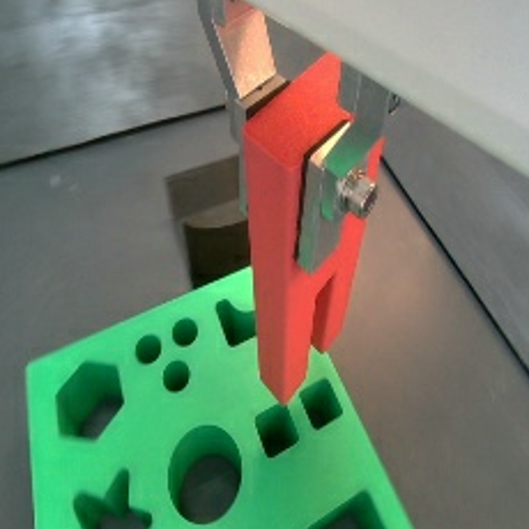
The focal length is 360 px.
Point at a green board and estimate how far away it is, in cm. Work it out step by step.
Position in the image: (123, 417)
Edges: (31, 427), (362, 427)
Span in pixels = 362 - 31 = 331 px
Real span: about 24.9 cm
Depth = focal length * real span / span in pixels = 360 * 24.9 / 331 = 27.1 cm
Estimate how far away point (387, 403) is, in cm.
33.7
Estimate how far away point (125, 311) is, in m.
0.374
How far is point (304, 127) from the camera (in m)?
0.119
